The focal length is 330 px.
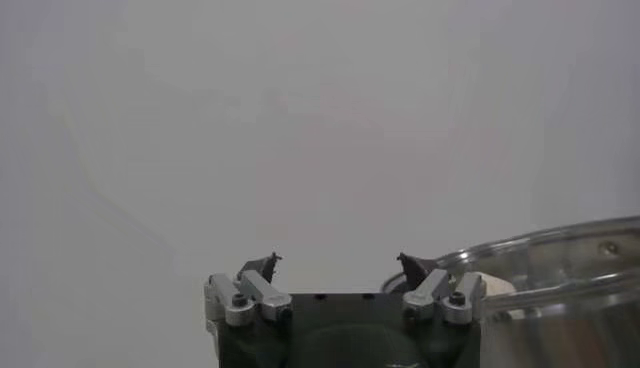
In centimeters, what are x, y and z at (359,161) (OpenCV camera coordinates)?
(6.5, -4.1, 57.0)

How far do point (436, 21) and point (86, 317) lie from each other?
0.771 meters

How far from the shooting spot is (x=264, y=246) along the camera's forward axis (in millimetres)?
554

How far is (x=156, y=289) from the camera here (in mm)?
534

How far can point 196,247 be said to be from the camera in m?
0.543

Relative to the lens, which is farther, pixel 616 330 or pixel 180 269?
pixel 180 269

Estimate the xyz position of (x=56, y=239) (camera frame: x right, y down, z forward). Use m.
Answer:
(-0.424, 0.086, 0.520)

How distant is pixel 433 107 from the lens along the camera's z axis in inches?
22.82

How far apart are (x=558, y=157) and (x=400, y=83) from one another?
0.319 m

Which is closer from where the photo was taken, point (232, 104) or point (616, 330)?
point (616, 330)

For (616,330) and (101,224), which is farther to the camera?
(101,224)

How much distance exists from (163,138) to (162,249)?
183mm

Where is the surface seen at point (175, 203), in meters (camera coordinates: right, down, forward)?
(-0.242, 0.030, 0.543)

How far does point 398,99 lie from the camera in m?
0.576

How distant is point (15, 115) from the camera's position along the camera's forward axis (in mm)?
521

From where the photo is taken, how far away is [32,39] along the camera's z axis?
52.9cm

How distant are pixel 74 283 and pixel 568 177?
0.865 m

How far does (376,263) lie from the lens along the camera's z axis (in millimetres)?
568

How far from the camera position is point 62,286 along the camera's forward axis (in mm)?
517

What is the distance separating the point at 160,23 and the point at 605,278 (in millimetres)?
656

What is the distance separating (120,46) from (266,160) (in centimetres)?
30.7
